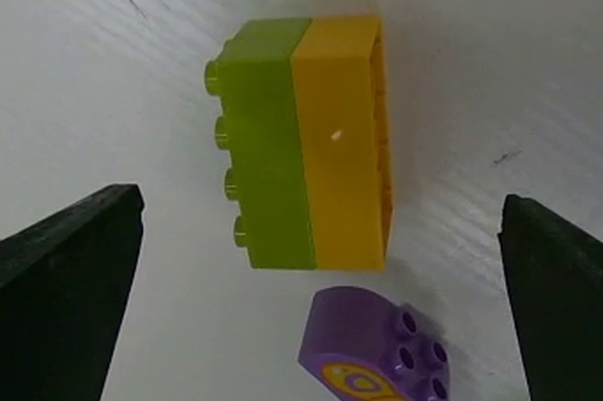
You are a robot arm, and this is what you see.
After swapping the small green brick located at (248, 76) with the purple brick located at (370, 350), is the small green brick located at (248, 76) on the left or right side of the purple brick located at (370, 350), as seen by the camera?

right

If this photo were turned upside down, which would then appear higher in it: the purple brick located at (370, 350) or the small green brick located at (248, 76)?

the purple brick

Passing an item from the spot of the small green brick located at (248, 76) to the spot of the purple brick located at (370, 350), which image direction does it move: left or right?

right

